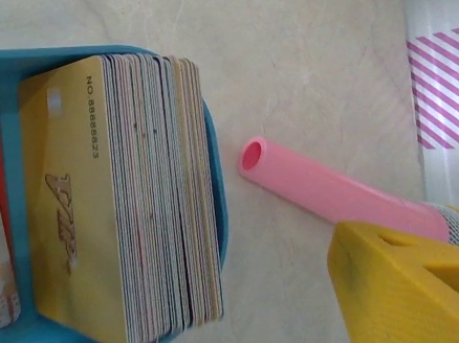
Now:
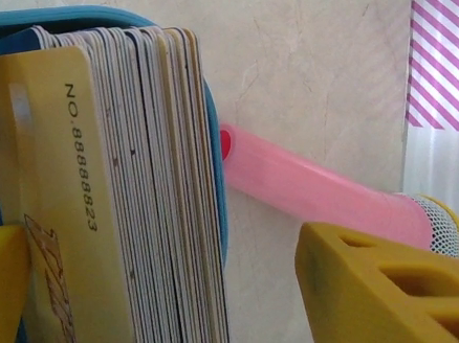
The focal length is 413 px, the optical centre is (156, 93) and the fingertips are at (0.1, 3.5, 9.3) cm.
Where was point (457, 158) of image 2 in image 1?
out of view
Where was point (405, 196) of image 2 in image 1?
[422, 203]
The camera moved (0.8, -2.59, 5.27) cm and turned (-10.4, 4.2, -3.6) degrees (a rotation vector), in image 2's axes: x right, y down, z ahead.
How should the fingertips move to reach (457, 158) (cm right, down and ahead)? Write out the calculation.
Same point in image 1: out of view, so can't triangulate
Estimated depth ≈ 25.8 cm
Right of the camera ≈ 19.0 cm
Down from the camera ≈ 4.1 cm
Offset = (right, down, depth) - fingertips = (19.0, 4.1, 25.8) - (0.1, 3.5, 9.3) = (18.9, 0.6, 16.5) cm
If I closed now, would that point be between the fingertips? no
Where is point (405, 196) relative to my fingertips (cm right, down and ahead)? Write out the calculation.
Same point in image 1: (422, 203)
Lens distortion: small
Corrected for the turn = (422, 203) rotated by (10.4, -4.2, 3.6) degrees = (369, 137)
Parallax in y = 137 - 196 = -59 px
Pixels from centre = 137 - 93 = 44 px
Depth = (focal length · move down - pixels from centre · move ahead) / parallax = (413 · (-2.59) - 44 · 5.27) / (-59) = (-1069.67 - 231.88) / (-59) = -1301.55 / (-59) = 22.1 cm
Right of the camera = (x - centre x) · depth / focal length = (405 - 156) · 22.1 / 413 = 13.3 cm
Down from the camera = (y - centre y) · depth / focal length = (196 - 93) · 22.1 / 413 = 5.5 cm
Offset = (right, down, depth) - fingertips = (13.3, 5.5, 22.1) - (0.1, 3.5, 9.3) = (13.2, 2.0, 12.8) cm
If I closed now, would that point be between the fingertips? no
